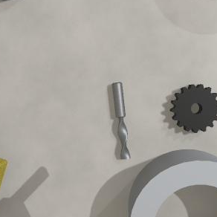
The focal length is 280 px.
Let me check the distance from the gear at pixel (204, 111) to the point at (27, 135). [centimetres] A rough figure will do.
Close to 17 centimeters.
Check whether the distance from the camera to the point at (204, 94) exceeds 20 centimeters.
yep
the camera and the gear at pixel (204, 111) less than 48 centimeters apart?
yep
In the actual world, the point at (173, 83) is how far from the point at (76, 95) (centimetres)? A rough figure will do.
Somewhere around 9 centimeters.
Let me know whether the point at (76, 95) is farther from the camera than 20 centimeters.
yep
